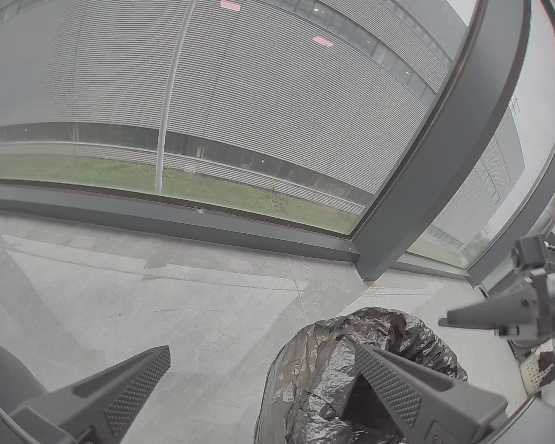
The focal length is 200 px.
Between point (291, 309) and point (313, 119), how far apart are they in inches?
17.25

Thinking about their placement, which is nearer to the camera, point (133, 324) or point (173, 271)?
point (133, 324)

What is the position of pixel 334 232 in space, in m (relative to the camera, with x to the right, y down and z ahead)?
(0.194, 0.034, 0.661)

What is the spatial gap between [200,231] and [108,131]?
0.32 meters

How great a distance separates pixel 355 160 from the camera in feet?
1.72

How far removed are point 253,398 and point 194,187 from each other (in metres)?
0.47

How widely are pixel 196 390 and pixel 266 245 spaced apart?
14.71 inches

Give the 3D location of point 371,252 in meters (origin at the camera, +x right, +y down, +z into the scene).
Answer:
(0.303, 0.092, 0.600)

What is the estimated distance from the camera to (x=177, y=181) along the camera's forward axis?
45.0 cm

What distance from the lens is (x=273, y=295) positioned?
425mm

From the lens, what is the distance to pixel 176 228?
0.43 metres

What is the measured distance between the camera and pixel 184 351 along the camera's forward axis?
25.3cm

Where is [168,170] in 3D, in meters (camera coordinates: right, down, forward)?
(-0.256, -0.131, 0.427)

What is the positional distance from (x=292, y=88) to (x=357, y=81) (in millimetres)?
158

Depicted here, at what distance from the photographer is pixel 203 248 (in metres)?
0.45

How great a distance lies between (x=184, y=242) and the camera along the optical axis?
439 mm

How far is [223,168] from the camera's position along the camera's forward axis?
46.2 centimetres

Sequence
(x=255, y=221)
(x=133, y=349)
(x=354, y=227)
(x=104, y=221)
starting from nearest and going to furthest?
(x=133, y=349), (x=104, y=221), (x=255, y=221), (x=354, y=227)

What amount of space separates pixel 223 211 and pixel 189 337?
328 millimetres

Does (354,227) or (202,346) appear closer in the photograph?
(202,346)

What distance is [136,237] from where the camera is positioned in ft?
1.27

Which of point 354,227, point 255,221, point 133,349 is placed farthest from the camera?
point 354,227

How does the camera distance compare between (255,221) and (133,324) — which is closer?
(133,324)
